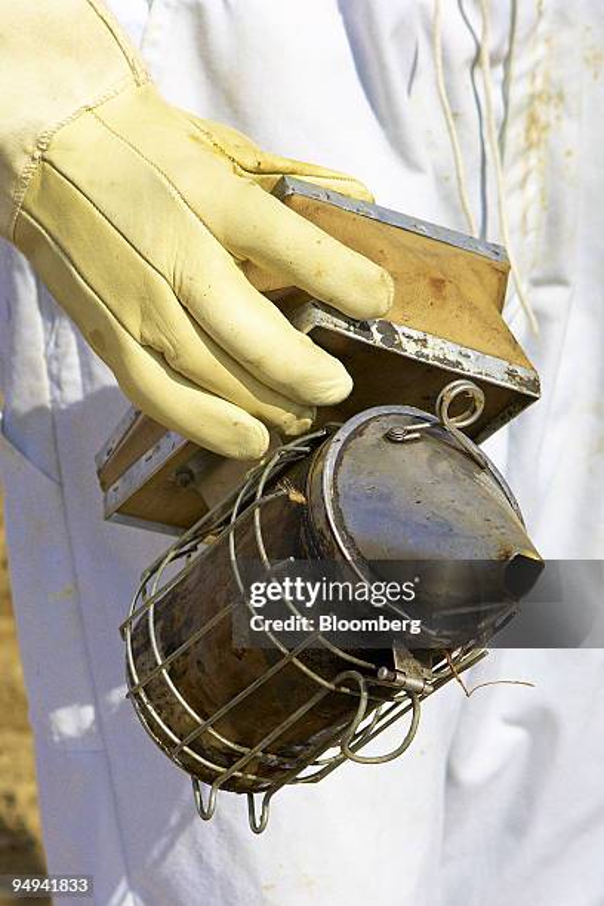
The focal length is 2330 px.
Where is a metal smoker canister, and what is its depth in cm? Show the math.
Location: (342, 527)
Endpoints: (159, 743), (475, 447)
Apparent size = sqrt((475 - 159)^2 + (743 - 447)^2) = 433 px
Real size: about 19.4 cm
Depth = focal length * real size / apparent size = 2330 * 19.4 / 433 = 104.4 cm
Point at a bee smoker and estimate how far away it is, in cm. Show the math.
Location: (338, 521)
Endpoints: (200, 814), (475, 242)
Apparent size = sqrt((475 - 200)^2 + (814 - 242)^2) = 635 px
Real size: about 29.1 cm
Depth = focal length * real size / apparent size = 2330 * 29.1 / 635 = 106.8 cm
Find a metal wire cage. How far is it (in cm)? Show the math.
Location: (273, 678)
Endpoints: (187, 533), (326, 776)
Apparent size = sqrt((326 - 187)^2 + (776 - 533)^2) = 280 px
Real size: about 12.9 cm
Depth = focal length * real size / apparent size = 2330 * 12.9 / 280 = 107.3 cm
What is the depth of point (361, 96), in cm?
127.1
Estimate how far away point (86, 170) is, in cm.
111.4
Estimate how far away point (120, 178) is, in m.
1.108
